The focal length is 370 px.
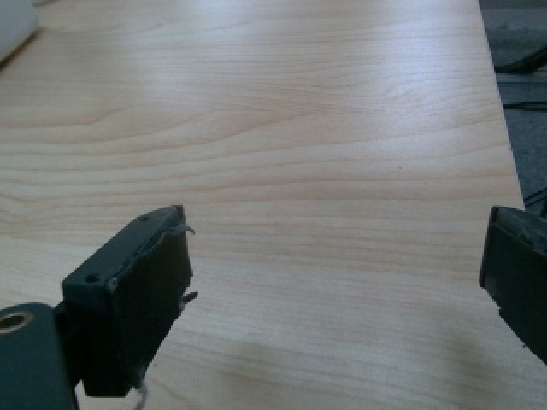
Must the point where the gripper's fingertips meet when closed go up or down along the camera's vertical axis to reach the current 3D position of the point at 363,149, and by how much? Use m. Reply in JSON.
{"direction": "up", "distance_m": 0.034}

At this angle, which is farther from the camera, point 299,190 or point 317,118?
point 317,118

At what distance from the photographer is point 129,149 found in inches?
7.72

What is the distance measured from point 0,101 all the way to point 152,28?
4.36 inches

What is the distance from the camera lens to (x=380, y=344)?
0.114 m

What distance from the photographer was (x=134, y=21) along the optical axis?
0.963 ft

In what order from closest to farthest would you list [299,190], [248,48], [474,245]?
[474,245], [299,190], [248,48]

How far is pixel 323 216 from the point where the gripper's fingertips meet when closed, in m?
0.037

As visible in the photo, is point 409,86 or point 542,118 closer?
point 409,86

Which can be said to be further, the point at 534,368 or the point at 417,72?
the point at 417,72

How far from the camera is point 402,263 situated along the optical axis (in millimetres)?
129

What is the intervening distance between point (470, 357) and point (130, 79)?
235mm

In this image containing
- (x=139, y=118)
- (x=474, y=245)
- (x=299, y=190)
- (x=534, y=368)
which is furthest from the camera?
(x=139, y=118)

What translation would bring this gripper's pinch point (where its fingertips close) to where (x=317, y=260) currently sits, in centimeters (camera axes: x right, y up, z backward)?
(-0.2, -1.2, -2.5)

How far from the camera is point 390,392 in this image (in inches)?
4.14

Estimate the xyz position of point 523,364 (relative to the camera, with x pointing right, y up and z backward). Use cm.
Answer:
(7.4, -4.7, -10.2)

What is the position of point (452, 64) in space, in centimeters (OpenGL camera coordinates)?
(9.8, 7.8, -19.6)

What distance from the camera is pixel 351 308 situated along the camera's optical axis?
0.123 metres

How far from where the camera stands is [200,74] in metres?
0.230

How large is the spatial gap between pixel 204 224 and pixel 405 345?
3.54 inches

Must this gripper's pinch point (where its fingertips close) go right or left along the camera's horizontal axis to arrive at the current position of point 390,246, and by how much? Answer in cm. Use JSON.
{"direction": "right", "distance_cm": 2.5}

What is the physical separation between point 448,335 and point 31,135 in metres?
0.233

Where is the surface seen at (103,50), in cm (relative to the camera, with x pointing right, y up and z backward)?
(-11.9, 10.9, -27.1)

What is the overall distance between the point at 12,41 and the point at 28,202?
0.167 meters

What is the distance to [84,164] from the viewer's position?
7.66 inches

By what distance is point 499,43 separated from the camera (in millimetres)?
1246

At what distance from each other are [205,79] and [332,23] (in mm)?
93
